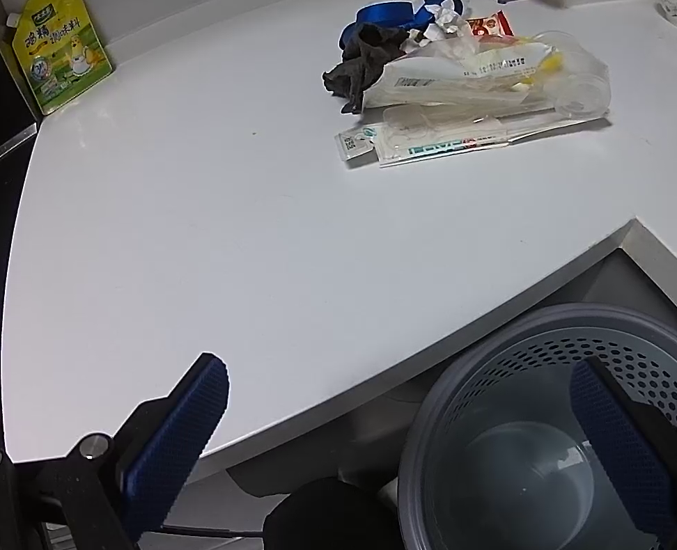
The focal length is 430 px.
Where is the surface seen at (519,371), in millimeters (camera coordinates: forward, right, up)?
(350, 159, -89)

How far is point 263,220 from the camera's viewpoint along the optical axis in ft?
0.976

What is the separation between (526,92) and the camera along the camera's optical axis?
0.282 m

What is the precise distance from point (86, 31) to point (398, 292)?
57.7cm

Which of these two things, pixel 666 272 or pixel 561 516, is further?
pixel 561 516

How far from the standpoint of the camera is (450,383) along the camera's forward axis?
27.7 centimetres

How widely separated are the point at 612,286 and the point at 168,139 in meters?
0.431

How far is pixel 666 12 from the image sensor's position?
1.373ft

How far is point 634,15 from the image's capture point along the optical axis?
0.442 metres

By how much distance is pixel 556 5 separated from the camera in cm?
46.4

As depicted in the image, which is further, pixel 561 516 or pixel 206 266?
pixel 561 516

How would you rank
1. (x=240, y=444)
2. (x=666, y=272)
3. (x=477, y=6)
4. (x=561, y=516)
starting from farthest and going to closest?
(x=477, y=6)
(x=561, y=516)
(x=666, y=272)
(x=240, y=444)

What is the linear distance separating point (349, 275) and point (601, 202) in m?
0.187

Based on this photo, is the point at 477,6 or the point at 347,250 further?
the point at 477,6

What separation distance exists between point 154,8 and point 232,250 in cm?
47.6

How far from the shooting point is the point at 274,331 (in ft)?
0.810

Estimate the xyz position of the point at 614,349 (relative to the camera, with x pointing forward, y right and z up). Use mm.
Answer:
(301, 228, -68)

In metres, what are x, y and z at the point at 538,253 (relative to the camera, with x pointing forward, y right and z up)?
(0.246, 0.125, 0.012)

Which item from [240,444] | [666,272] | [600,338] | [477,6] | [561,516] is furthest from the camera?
[477,6]

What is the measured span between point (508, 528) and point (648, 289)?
311 mm

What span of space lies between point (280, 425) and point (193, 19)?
23.19 inches

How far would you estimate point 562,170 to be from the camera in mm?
283

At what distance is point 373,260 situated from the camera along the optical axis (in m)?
0.264
